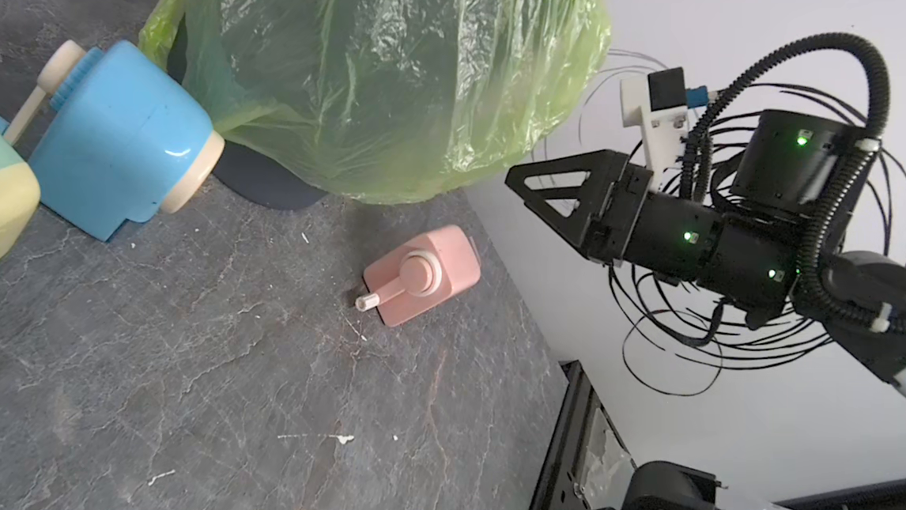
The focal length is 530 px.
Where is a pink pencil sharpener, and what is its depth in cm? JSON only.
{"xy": [430, 266], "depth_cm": 41.4}
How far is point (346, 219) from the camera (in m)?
0.482
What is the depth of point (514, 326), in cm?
66.0
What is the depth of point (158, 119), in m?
0.250
